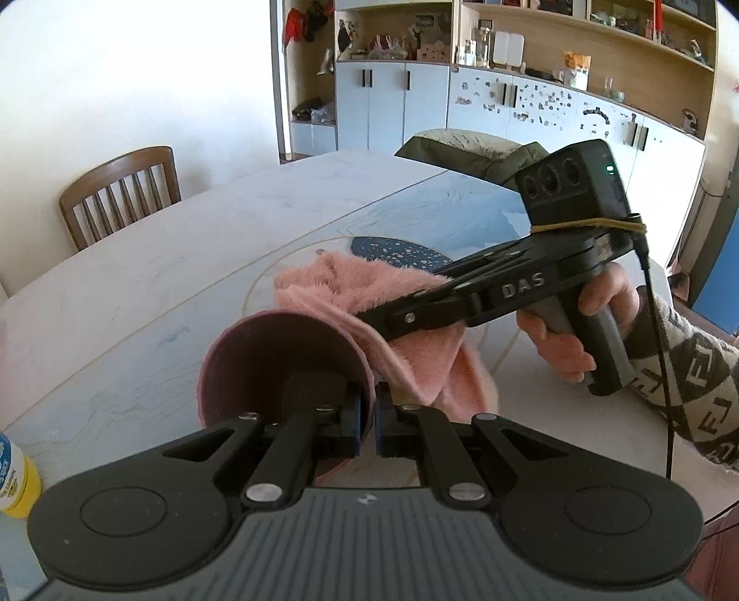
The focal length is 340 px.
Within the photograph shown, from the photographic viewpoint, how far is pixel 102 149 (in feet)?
2.726

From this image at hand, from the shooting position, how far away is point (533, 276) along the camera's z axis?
0.478 feet

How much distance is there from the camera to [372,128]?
2445mm

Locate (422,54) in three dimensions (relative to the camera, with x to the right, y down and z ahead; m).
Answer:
(0.413, -1.838, 2.011)

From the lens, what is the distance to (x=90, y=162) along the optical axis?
81.6 cm

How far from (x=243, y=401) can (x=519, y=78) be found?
2.225 metres

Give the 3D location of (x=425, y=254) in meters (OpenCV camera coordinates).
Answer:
(0.073, -0.063, 0.417)

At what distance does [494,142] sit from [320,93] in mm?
2656

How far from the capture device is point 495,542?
0.139 ft

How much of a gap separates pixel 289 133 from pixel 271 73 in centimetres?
199.7

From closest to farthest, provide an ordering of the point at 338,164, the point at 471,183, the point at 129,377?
the point at 129,377
the point at 471,183
the point at 338,164

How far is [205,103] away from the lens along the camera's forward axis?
1.061 meters

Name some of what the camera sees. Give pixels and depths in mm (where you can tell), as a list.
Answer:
- dark pink cup-shaped container (277,366)
- yellow-capped bottle (13,481)
- pale table (139,277): 384 mm
- wooden chair (119,194): 949 mm
- dark blue speckled mat (397,252): 419 mm
- fluffy pink cloth (369,284): 191 mm

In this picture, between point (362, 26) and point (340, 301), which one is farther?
point (362, 26)

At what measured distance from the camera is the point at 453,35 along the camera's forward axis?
164.2 cm

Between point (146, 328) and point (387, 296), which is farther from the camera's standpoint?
point (146, 328)

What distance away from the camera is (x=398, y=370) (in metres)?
0.155

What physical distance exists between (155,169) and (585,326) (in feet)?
4.309
